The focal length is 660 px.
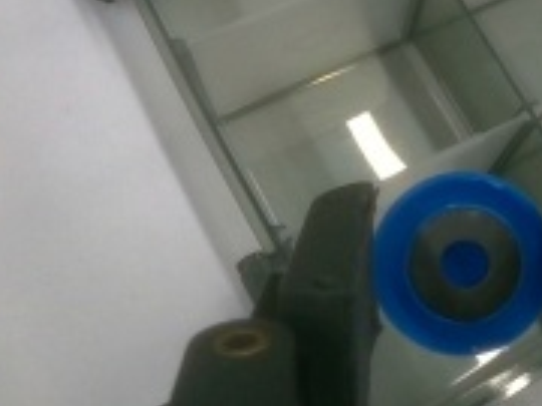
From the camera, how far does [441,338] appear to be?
8.5cm

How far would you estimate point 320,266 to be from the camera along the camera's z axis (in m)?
0.075

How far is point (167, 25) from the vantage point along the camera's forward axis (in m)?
0.196

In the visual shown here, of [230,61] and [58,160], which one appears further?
[58,160]

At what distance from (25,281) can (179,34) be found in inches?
3.07

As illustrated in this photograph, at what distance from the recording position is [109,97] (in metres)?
0.192

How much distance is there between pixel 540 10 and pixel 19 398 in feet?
0.583

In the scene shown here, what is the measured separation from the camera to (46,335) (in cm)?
17.4

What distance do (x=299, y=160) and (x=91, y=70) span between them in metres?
0.063

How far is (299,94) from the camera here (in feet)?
0.613

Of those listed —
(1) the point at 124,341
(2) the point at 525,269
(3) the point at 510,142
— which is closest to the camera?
(2) the point at 525,269

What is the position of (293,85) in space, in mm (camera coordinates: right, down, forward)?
(7, -33, 186)

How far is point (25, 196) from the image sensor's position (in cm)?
18.5

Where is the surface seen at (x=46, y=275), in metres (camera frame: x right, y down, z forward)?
(-0.055, 0.018, 0.178)

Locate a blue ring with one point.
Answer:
(459,263)

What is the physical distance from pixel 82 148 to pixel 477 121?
4.19 inches

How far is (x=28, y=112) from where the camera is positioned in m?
0.192

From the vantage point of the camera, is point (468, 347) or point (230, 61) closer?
point (468, 347)
